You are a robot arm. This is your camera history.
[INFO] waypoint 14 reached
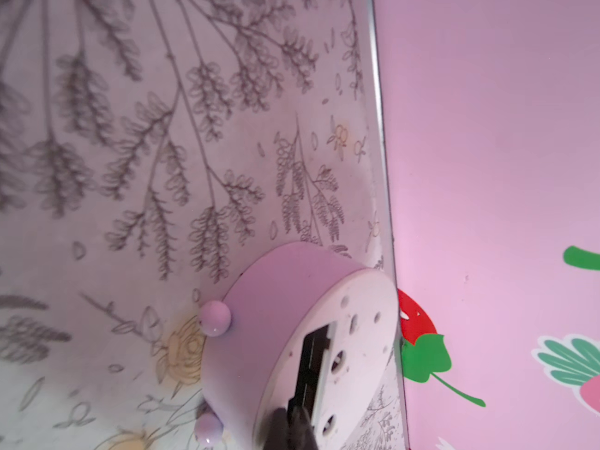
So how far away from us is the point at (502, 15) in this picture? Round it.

I'd say 13 centimetres.

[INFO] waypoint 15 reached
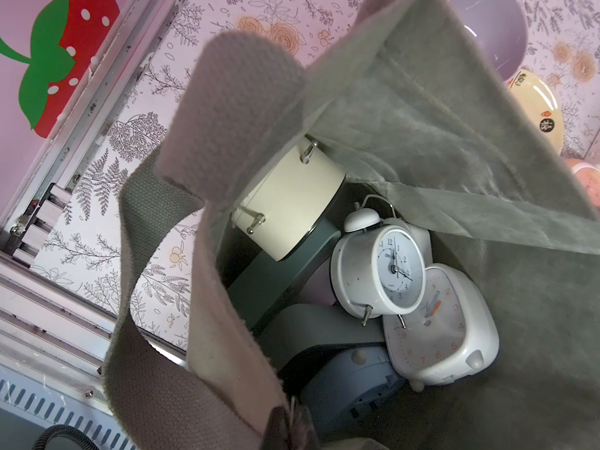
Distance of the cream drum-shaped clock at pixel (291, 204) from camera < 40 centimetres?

yes

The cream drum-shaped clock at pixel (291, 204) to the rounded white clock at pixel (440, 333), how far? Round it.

Approximately 16 centimetres.

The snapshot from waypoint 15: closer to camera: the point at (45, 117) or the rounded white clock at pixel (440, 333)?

The rounded white clock at pixel (440, 333) is closer to the camera.

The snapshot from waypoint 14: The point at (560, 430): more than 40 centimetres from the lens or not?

no

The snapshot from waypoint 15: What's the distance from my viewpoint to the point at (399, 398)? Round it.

About 28 centimetres.

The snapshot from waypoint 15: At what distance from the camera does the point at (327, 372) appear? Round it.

It's 26 centimetres away.

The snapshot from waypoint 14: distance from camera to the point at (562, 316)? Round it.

It's 18 centimetres away.

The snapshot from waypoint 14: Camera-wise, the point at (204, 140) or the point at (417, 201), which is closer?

The point at (204, 140), I think.

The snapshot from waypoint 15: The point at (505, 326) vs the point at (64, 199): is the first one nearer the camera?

yes

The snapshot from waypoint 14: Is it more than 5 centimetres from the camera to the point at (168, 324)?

yes

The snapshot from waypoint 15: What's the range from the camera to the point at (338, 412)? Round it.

Estimated at 26 centimetres.

